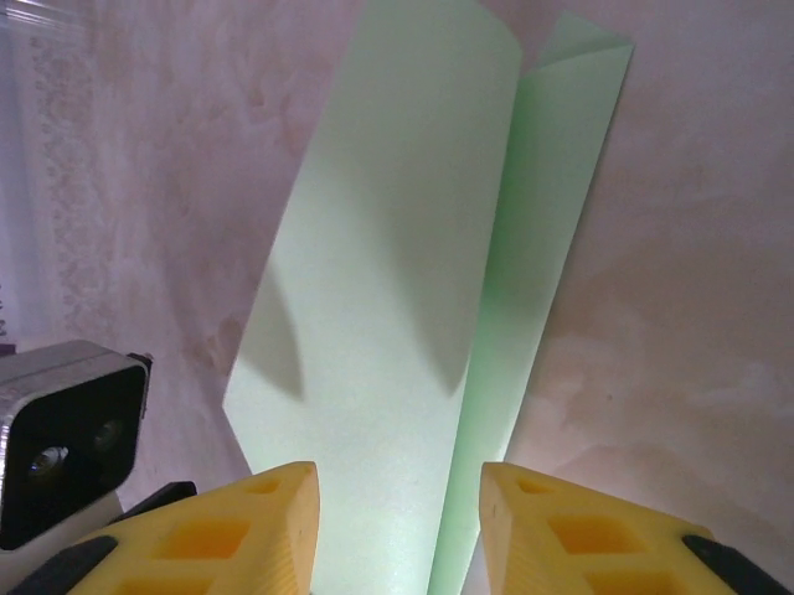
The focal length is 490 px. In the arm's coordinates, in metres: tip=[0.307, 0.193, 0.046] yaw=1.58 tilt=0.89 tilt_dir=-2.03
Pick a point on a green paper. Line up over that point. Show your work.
Green paper: pixel (566, 98)
Going straight down, the gripper lands at: (504, 441)
Offset right in the image ~ 0.013 m
Offset up in the image ~ 0.076 m
Image right, in the arm's axes = (cos(yaw), sin(yaw)) = (cos(1.58), sin(1.58)) = (-0.009, 1.000)
Image up, in the arm's axes = (-sin(yaw), cos(yaw)) = (-1.000, -0.009)
Move = offset right * image right + offset up * image up = 0.013 * (-0.009, 1.000) + 0.076 * (-1.000, -0.009) = (-0.076, 0.012) m
Target = tip + move = (0.307, 0.193) + (-0.076, 0.012) = (0.231, 0.205) m
Length of the move = sqrt((-0.076)**2 + 0.012**2) = 0.077 m
Lined up before the move (within 0.02 m)? 0.077 >= 0.02, so no
